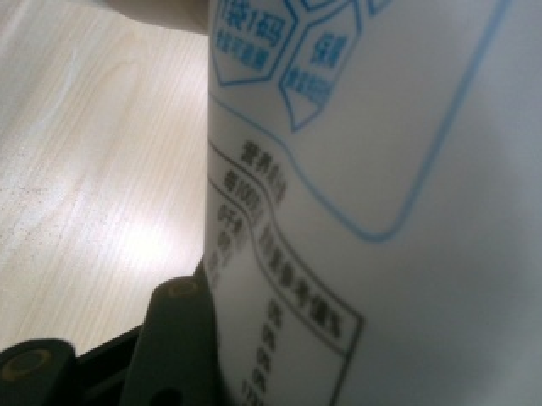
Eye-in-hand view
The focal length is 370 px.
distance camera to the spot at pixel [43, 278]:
183 mm
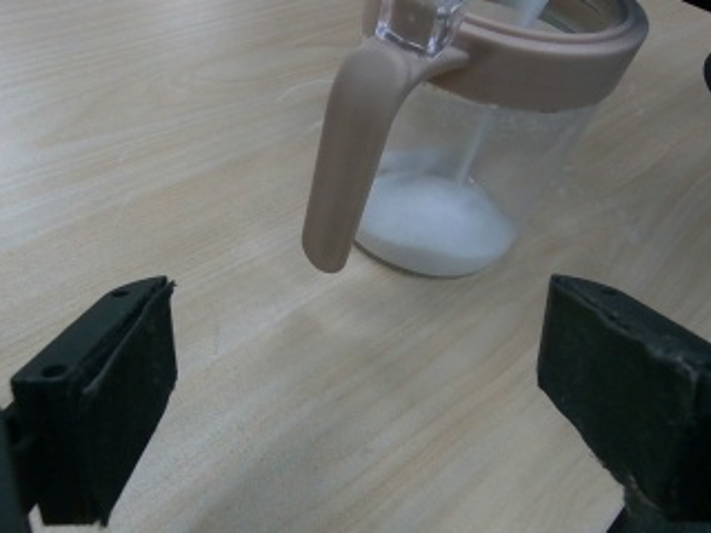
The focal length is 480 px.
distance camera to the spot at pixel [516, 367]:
174 mm
